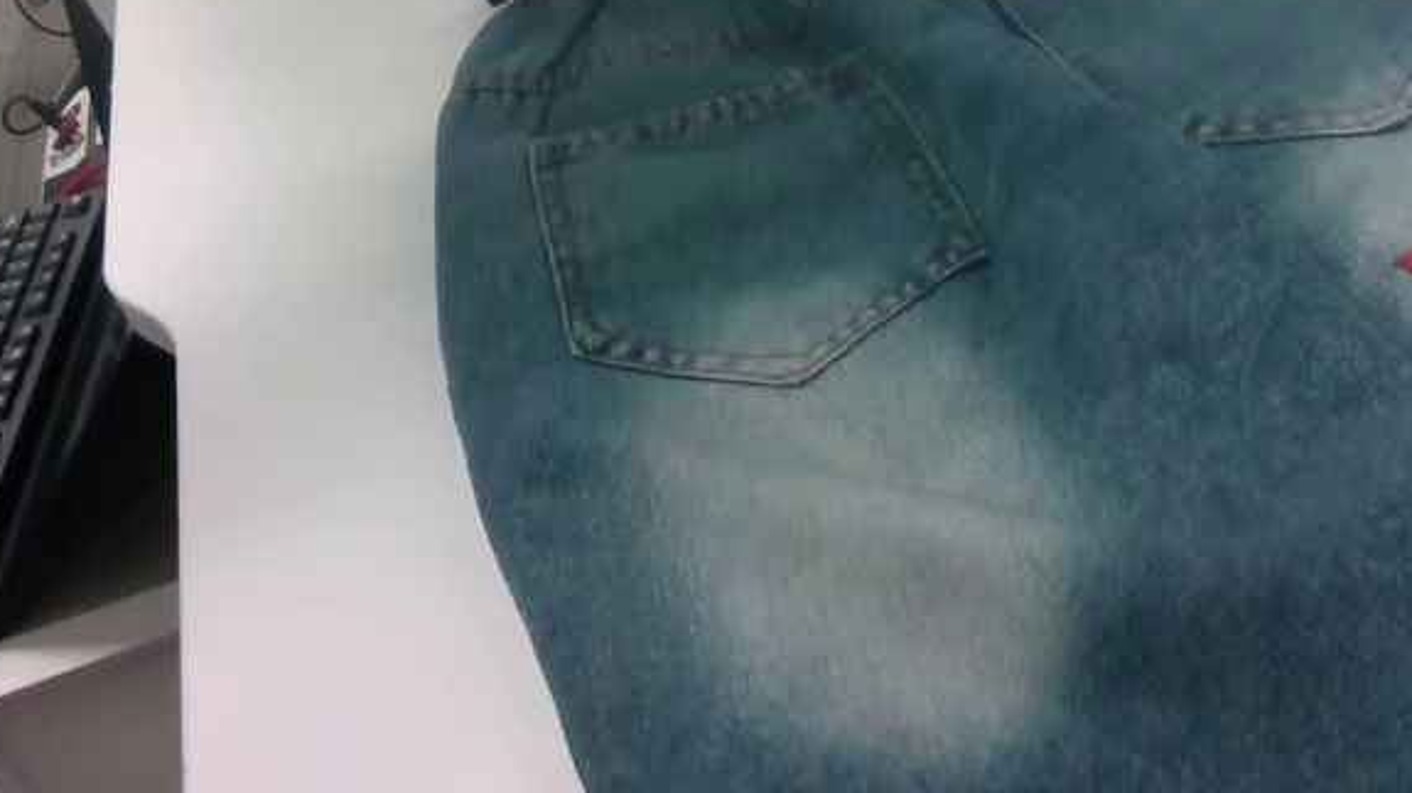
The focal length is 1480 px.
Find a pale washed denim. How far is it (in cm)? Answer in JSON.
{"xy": [951, 369], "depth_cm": 37.7}
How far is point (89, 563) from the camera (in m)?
0.682
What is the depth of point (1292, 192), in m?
0.402
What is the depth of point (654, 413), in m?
0.389
